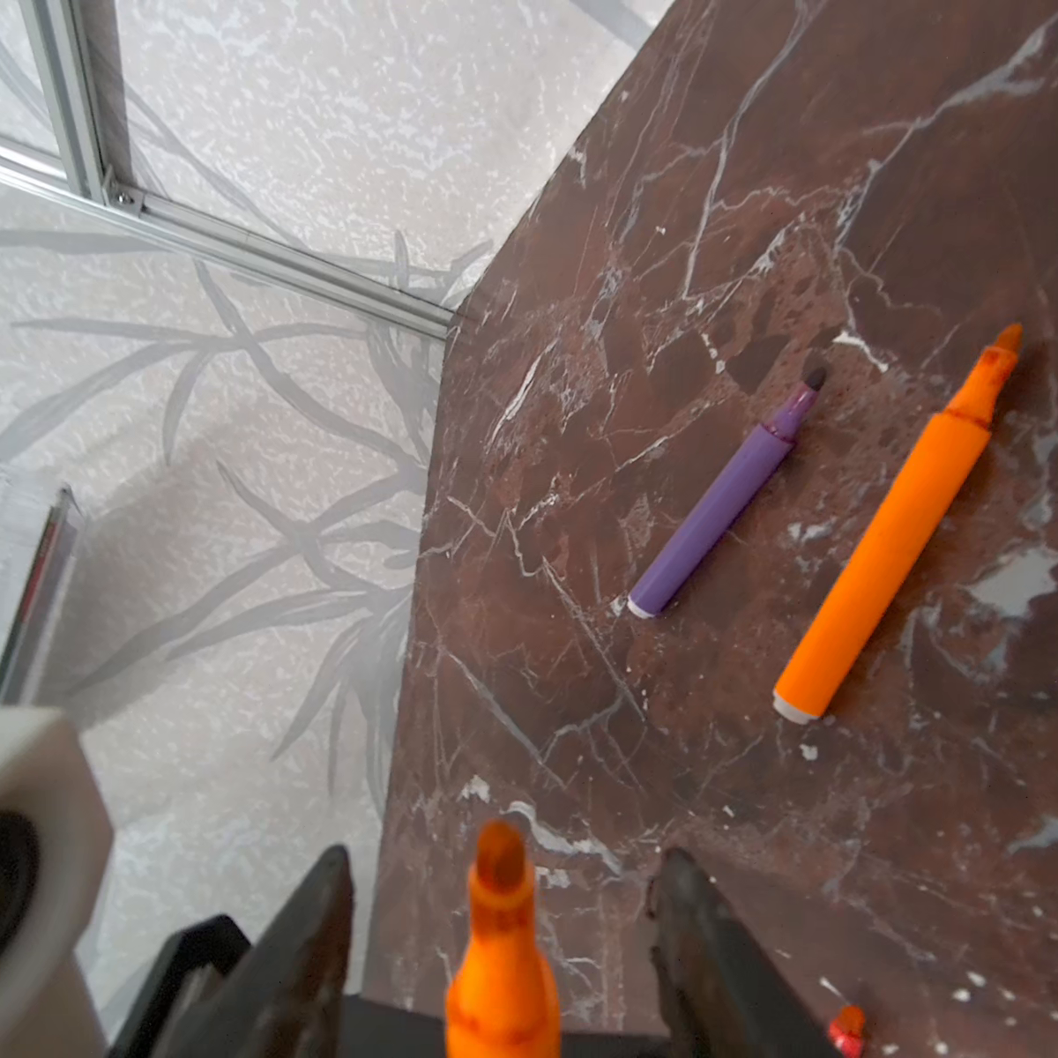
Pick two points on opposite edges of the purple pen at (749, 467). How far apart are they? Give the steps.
Physical size ≈ 12.1 cm
Endpoints: (634, 614), (825, 372)
Size in pixels = √((825 - 634)² + (614 - 372)²) = 308 px
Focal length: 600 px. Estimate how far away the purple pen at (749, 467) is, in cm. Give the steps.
Distance = focal length × physical size / size in pixels = 600 × 12.1 / 308 = 23.6 cm
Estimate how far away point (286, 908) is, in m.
0.08
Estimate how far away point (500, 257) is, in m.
0.59
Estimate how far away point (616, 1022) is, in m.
0.26
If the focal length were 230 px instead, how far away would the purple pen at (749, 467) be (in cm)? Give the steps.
Distance = focal length × physical size / size in pixels = 230 × 12.1 / 308 = 9.0 cm
